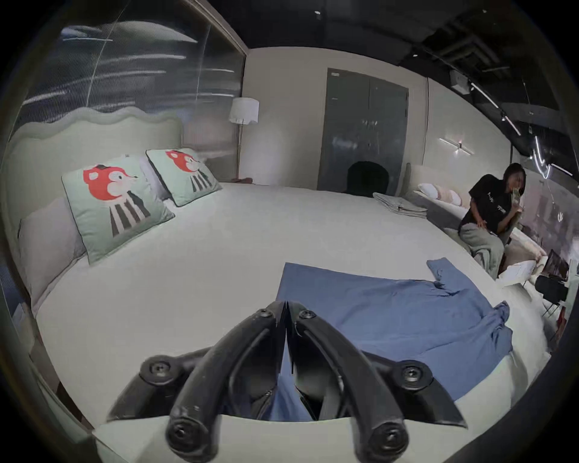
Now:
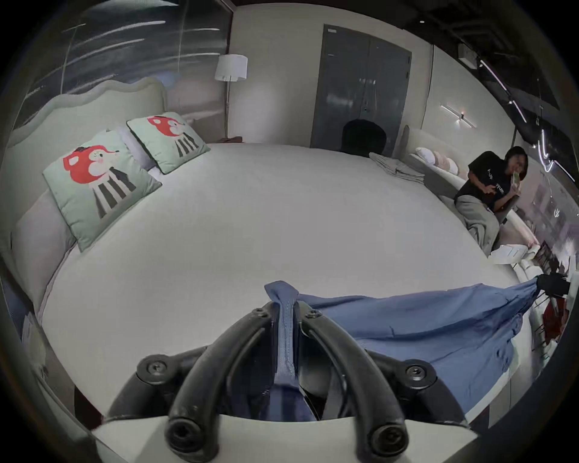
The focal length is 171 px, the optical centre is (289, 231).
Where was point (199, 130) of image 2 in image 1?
[212, 169]
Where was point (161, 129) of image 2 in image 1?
[178, 163]
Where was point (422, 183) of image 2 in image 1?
[424, 217]
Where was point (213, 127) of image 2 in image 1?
[225, 168]
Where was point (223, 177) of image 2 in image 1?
[234, 214]
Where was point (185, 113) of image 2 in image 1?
[200, 151]
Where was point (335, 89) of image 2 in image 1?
[340, 132]
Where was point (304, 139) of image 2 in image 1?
[311, 182]
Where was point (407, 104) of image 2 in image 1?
[408, 142]
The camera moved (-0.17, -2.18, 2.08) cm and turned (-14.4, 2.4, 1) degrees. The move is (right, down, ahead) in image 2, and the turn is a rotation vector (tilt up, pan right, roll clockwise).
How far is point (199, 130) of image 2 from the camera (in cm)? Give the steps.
In image 1: (212, 169)
Lens distortion: too large to triangulate
Depth ≈ 160.5 cm
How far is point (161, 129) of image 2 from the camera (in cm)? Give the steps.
In image 1: (178, 163)
Lens distortion: too large to triangulate
Depth ≈ 62.3 cm
